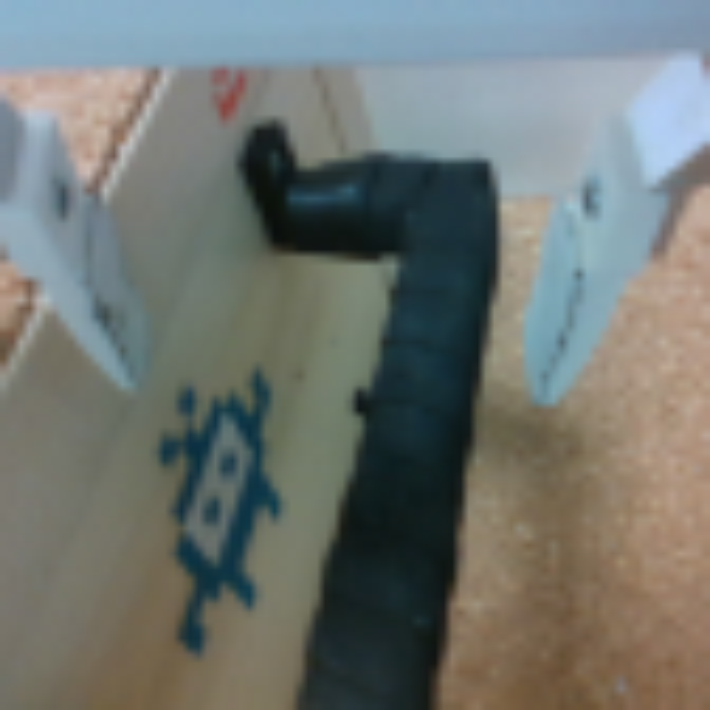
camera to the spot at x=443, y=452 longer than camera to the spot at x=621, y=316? no
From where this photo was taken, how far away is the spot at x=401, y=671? It's about 18 cm away.
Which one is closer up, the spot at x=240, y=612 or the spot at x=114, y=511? I'd say the spot at x=114, y=511.
